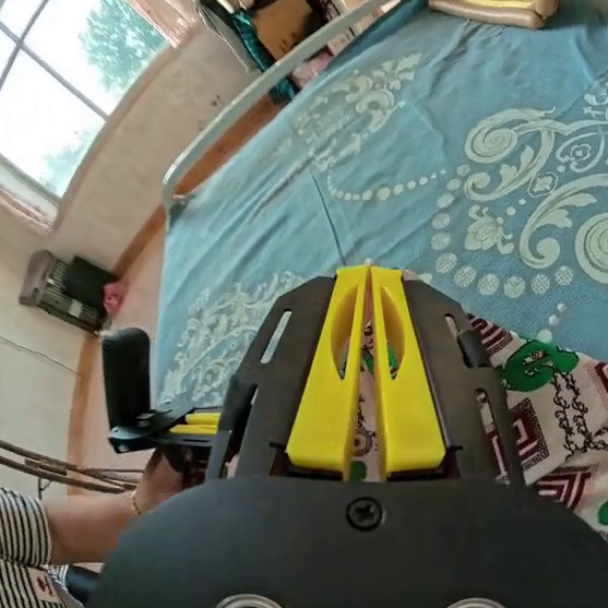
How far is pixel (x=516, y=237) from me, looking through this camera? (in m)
0.235 m from the camera.
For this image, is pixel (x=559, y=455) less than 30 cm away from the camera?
Yes.
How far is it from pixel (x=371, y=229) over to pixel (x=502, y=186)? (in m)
About 0.166 m.
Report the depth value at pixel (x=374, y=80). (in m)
Around 0.504 m.
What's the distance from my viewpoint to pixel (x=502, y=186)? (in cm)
Looks like 26.0 cm.
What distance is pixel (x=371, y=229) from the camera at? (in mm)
Depth: 365 mm.
